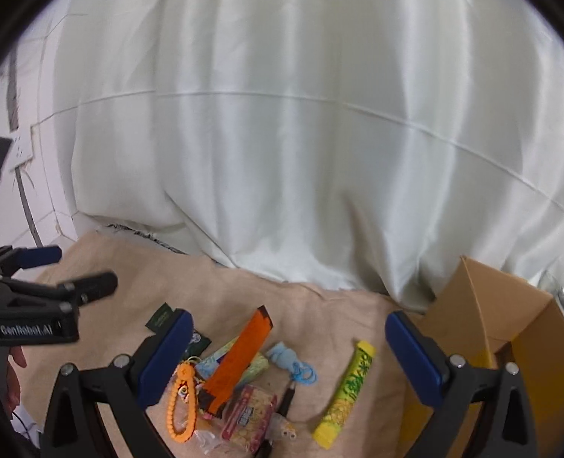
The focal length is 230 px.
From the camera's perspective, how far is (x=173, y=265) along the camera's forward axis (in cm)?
39.1

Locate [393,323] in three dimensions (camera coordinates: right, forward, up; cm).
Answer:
(5.2, 9.2, -4.4)

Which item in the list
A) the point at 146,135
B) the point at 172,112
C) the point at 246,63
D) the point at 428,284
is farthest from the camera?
the point at 428,284

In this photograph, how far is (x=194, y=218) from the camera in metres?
0.361

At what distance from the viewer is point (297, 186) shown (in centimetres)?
34.6

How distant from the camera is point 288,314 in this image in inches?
12.94

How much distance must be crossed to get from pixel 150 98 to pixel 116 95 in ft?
0.203

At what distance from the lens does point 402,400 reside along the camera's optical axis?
0.204 metres

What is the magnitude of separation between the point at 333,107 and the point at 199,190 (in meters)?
0.230

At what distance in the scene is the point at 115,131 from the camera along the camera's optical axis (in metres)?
0.273

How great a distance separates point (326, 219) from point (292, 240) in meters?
0.071

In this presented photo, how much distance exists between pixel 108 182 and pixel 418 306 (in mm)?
595

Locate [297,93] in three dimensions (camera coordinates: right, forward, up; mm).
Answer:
(20, 273, 184)

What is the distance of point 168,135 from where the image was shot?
11.27 inches

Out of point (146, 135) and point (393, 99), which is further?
point (146, 135)

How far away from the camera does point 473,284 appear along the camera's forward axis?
0.219 metres

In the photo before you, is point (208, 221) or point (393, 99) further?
point (208, 221)

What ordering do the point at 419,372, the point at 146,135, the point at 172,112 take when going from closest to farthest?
1. the point at 419,372
2. the point at 172,112
3. the point at 146,135

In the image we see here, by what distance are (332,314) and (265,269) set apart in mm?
143

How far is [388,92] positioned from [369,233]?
0.185 meters

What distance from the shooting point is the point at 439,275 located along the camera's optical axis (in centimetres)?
31.4

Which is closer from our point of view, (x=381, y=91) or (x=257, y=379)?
(x=381, y=91)

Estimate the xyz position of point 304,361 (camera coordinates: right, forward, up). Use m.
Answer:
(0.029, 0.264, -0.171)
